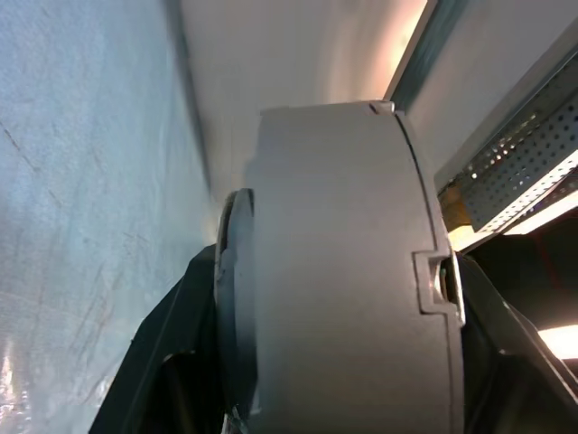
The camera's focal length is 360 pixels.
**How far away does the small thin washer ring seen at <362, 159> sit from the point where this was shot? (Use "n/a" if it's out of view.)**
n/a

**Find the housing and give the pixel. (Use "n/a" if it's out of view.)**
<342, 272>

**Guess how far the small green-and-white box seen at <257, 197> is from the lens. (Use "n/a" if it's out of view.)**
n/a

